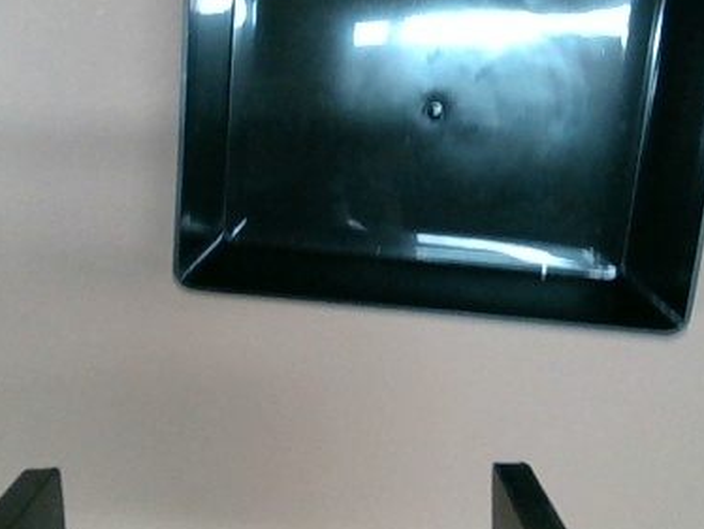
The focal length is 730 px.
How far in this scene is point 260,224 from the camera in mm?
560

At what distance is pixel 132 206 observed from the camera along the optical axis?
22.05 inches

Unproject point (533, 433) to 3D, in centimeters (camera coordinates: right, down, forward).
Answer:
(14.2, 13.2, 58.6)

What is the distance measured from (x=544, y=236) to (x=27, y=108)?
0.406 meters

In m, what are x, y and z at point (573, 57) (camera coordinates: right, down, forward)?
(0.158, -0.148, 0.515)

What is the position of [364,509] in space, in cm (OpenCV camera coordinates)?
(0.9, 19.9, 61.0)

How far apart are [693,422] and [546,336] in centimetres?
13.2

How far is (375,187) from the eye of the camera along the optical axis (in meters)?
0.547

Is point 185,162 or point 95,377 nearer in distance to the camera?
point 185,162

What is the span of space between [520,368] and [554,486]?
10.3 centimetres

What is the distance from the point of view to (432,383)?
58.1 centimetres

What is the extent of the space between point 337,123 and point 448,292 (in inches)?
5.83

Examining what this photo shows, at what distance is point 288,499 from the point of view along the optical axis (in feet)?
2.010

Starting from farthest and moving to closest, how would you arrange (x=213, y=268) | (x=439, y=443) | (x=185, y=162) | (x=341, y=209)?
1. (x=439, y=443)
2. (x=341, y=209)
3. (x=213, y=268)
4. (x=185, y=162)

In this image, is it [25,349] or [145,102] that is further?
[25,349]

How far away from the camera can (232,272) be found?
51.7cm

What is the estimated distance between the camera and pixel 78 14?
525mm

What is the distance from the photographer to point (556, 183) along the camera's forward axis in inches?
21.21

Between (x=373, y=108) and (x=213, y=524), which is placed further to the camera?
(x=213, y=524)

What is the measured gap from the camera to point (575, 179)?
537mm

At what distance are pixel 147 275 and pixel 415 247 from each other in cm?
21.1

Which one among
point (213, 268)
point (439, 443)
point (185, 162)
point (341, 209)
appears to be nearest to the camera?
point (185, 162)

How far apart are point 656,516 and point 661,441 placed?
0.211 feet
